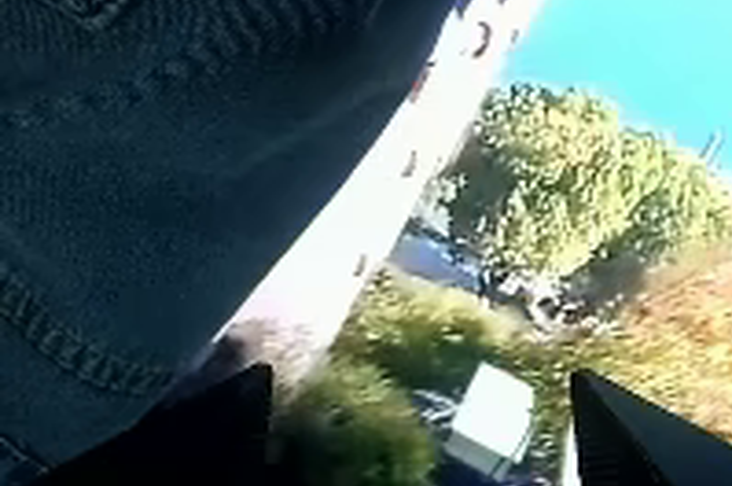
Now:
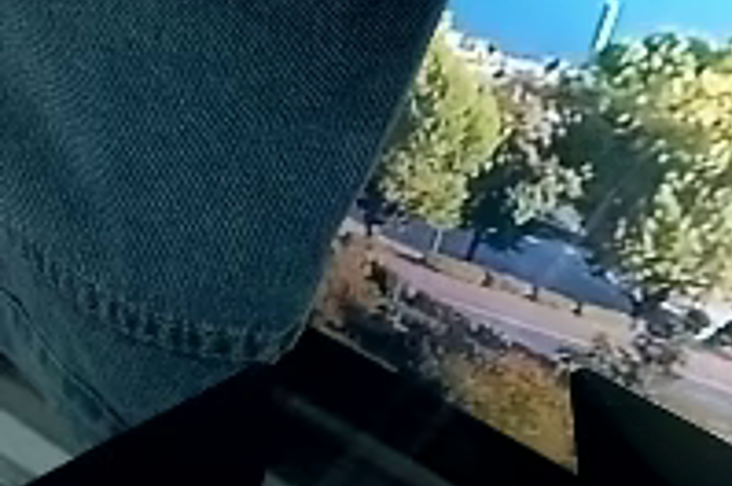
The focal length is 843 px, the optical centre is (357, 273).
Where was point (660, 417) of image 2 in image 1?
on the gripper
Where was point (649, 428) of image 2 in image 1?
on the gripper
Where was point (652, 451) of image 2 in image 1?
on the gripper
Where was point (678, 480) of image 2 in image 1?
on the gripper
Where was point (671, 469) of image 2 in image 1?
on the gripper
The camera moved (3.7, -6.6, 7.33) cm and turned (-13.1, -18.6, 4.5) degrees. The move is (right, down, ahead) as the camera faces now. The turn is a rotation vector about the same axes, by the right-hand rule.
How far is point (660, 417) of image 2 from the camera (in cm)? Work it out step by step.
Match in image 1: it moves with the camera, so can't triangulate
Estimated depth ≈ 14.7 cm
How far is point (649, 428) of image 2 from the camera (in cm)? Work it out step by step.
Match in image 1: it moves with the camera, so can't triangulate
Estimated depth ≈ 14.4 cm
